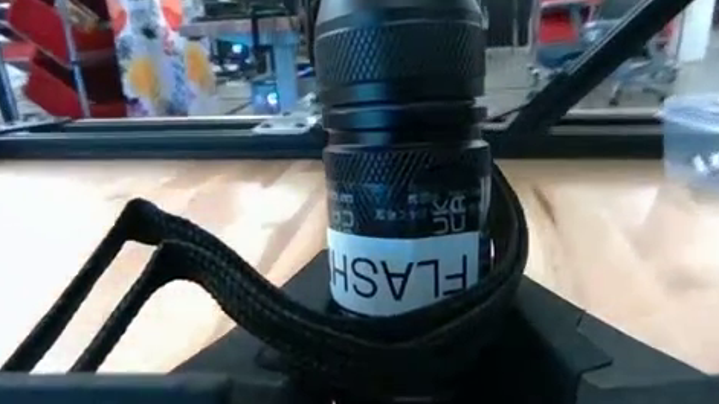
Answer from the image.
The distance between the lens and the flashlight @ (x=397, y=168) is 7.1 centimetres.
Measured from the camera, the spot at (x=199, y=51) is 280.7 centimetres away.
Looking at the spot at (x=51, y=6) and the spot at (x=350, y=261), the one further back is the spot at (x=51, y=6).
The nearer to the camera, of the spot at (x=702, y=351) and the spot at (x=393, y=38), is the spot at (x=393, y=38).
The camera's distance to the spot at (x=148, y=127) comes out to 51.2 centimetres.
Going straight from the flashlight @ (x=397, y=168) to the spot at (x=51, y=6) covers 268.2 centimetres.
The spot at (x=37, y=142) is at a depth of 47.5 centimetres.
